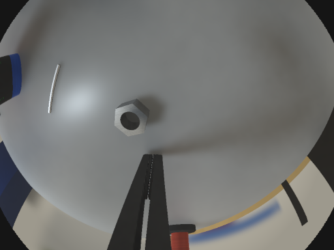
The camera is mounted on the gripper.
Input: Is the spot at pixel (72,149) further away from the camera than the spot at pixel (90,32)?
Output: yes
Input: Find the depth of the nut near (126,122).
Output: 7.2 centimetres
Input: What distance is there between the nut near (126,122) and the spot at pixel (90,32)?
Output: 6.7 centimetres
